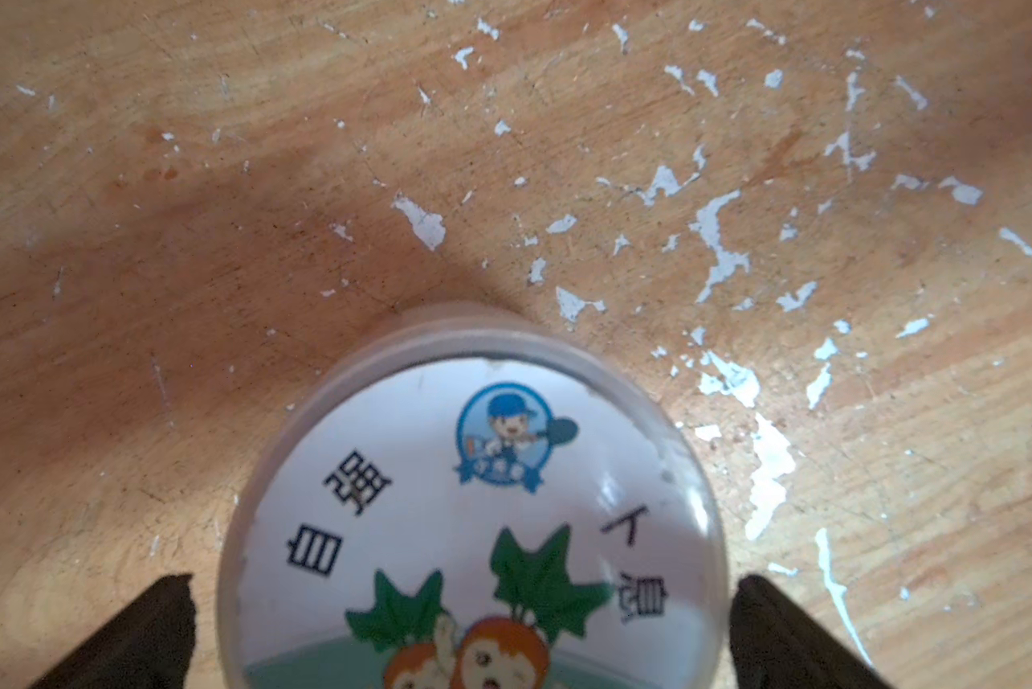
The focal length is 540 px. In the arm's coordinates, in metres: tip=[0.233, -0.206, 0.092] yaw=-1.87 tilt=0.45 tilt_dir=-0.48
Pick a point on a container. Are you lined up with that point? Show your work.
Container: pixel (475, 592)
Where the gripper would land: (455, 600)
Error right in the image ≈ 0.003 m
Error up in the image ≈ 0.006 m
Image right, in the arm's axes = (cos(yaw), sin(yaw)) = (cos(-1.87), sin(-1.87)) = (-0.295, -0.956)
Image up, in the arm's axes = (-sin(yaw), cos(yaw)) = (0.956, -0.295)
Move = error right × image right + error up × image up = 0.003 × (-0.295, -0.956) + 0.006 × (0.956, -0.295) = (0.005, -0.005) m
New position = tip + move = (0.233, -0.206) + (0.005, -0.005) = (0.238, -0.211) m
Length of the move = √(0.005² + (-0.005)²) = 0.007 m
Lined up (within 0.02 m)? 0.007 < 0.02, so yes
